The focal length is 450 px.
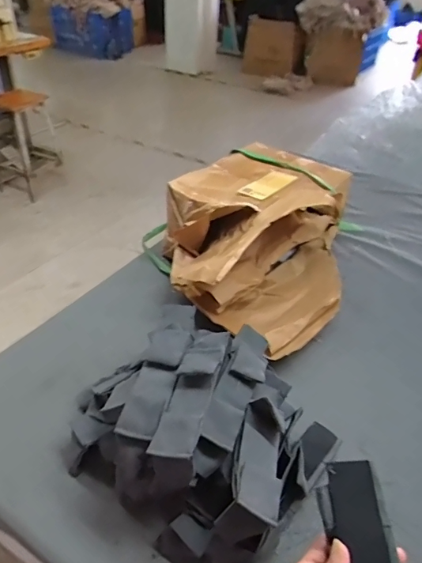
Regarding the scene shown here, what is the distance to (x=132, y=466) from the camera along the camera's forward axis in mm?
485

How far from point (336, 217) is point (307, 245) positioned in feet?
0.266

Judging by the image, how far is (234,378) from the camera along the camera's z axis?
56.2 centimetres

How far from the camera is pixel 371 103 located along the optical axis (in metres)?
2.176

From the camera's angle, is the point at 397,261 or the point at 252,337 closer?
the point at 252,337

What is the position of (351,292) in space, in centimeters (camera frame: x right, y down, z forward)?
(25.5, 2.1, 82.1)

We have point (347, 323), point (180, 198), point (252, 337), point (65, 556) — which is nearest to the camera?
point (65, 556)

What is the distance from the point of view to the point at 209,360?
0.538 metres

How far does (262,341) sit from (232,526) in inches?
9.79

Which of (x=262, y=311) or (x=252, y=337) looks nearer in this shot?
(x=252, y=337)

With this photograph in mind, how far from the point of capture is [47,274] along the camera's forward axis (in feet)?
7.013

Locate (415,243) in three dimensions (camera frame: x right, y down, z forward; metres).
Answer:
(0.454, -0.085, 1.005)

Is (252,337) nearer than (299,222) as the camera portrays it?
Yes

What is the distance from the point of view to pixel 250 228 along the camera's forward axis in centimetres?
77.9

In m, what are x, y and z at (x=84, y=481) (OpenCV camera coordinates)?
(-0.154, 0.245, 0.554)

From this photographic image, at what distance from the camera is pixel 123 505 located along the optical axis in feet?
1.735

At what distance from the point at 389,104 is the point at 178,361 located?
1.949 meters

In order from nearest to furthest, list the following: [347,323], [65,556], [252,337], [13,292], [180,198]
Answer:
[65,556] < [252,337] < [347,323] < [180,198] < [13,292]

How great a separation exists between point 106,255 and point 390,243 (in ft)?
5.480

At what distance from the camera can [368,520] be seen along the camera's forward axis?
36.8 cm

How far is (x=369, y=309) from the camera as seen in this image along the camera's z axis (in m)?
0.812

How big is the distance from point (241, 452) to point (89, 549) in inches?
7.74

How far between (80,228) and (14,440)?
1.822 meters
